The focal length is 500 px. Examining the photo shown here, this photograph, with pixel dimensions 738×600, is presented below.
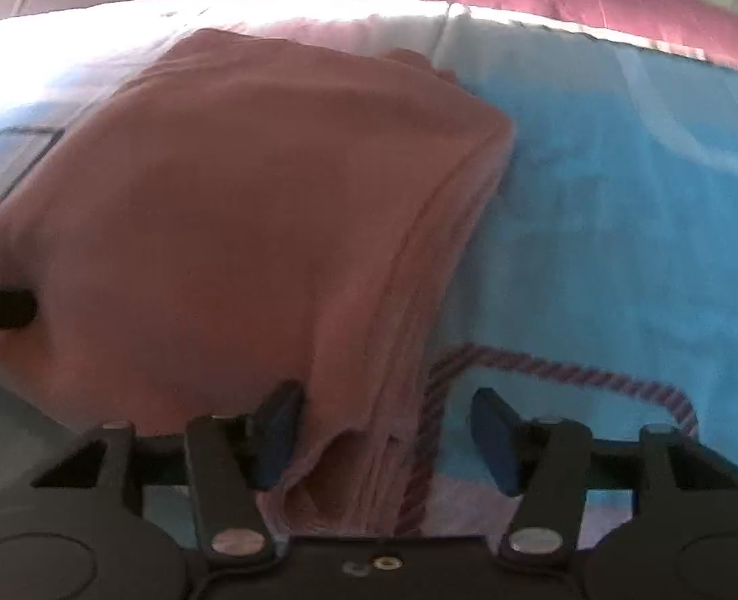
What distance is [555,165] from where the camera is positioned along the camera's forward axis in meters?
0.247

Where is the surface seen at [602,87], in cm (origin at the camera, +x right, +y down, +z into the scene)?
(16.1, -14.9, 30.3)

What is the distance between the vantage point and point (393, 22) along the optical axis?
38.3 cm

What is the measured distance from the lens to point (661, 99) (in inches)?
11.53

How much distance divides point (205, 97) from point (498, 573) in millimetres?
225

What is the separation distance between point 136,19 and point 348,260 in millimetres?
512

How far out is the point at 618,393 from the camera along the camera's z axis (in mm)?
164

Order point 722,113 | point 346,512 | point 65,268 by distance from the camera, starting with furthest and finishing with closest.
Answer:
point 722,113, point 65,268, point 346,512

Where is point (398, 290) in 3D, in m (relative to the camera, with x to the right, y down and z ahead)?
(0.009, -0.003, 0.153)

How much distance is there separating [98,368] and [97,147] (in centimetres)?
10.4

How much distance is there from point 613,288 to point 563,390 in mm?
56

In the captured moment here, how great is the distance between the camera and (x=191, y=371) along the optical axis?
149 mm

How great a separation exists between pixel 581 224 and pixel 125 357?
0.652 feet

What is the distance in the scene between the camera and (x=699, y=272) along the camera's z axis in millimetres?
195

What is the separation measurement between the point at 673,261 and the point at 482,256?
92 millimetres

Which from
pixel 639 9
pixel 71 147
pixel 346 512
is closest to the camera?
pixel 346 512

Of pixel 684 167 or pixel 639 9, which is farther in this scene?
pixel 639 9

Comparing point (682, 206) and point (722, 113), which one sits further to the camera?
point (722, 113)

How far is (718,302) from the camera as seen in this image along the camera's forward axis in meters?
0.184

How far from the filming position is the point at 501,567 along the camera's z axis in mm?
54

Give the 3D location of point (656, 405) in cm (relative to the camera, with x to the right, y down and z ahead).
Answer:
(10.4, 3.9, 15.9)

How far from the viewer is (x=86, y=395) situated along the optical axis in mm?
148

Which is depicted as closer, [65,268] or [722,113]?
[65,268]
